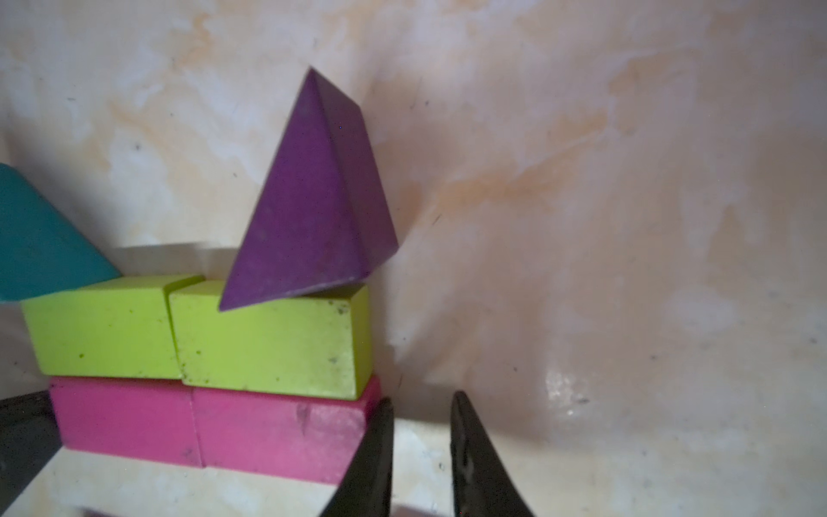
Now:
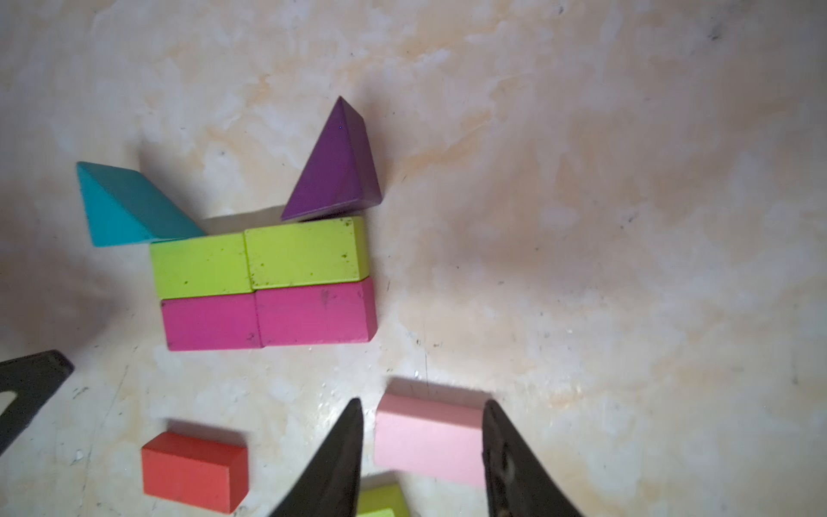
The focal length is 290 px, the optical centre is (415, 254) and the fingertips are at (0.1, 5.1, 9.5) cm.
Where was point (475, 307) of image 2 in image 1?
[538, 430]
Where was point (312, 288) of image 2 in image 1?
[279, 399]
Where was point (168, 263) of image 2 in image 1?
[52, 323]
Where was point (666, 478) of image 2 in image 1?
out of view
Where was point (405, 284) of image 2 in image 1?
[426, 383]
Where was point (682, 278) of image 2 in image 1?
out of view
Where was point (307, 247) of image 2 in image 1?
[271, 337]
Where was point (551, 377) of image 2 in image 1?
out of view
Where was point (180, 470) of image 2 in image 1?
out of view
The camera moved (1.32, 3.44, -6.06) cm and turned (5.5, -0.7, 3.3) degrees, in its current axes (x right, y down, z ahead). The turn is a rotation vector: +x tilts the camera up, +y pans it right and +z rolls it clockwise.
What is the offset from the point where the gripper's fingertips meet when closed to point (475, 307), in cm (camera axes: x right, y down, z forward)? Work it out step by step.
Match in image 1: (538, 430)
Lens distortion: small
With the camera's turn undone = (538, 430) rotated by (-5.5, 0.7, -3.3) degrees = (562, 463)
Parallax in y = 463 - 307 = 156 px
Pixels from centre = 463 - 254 = 209 px
Depth = (focal length * move down - pixels from centre * move ahead) / parallax = (290 * 3.44 - 209 * (-6.06)) / 156 = (997.6 - (-1266.54)) / 156 = 2264.14 / 156 = 14.5 cm
Right of the camera: about 3.0 cm
Down from the camera: about 2.5 cm
From the fingertips = (right, down, depth) - fingertips = (3.0, 2.5, 14.5) - (0.1, 5.1, 9.5) = (2.9, -2.6, 5.0) cm
Is that point where the fingertips would close? no
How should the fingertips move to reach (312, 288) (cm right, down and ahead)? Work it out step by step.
Match in image 1: (279, 399)
Lens distortion: small
With the camera's turn undone = (279, 399) rotated by (-5.5, 0.7, -3.3) degrees = (286, 443)
Parallax in y = 443 - 288 = 155 px
Pixels from centre = 443 - 254 = 189 px
Depth = (focal length * move down - pixels from centre * move ahead) / parallax = (290 * 3.44 - 189 * (-6.06)) / 155 = (997.6 - (-1145.34)) / 155 = 2142.94 / 155 = 13.8 cm
Right of the camera = (x - centre x) * depth / focal length = (312 - 415) * 13.8 / 290 = -4.9 cm
Down from the camera = (y - centre y) * depth / focal length = (288 - 254) * 13.8 / 290 = 1.6 cm
From the fingertips = (right, down, depth) - fingertips = (-4.9, 1.6, 13.8) - (0.1, 5.1, 9.5) = (-5.0, -3.5, 4.3) cm
Is that point where the fingertips would close? no
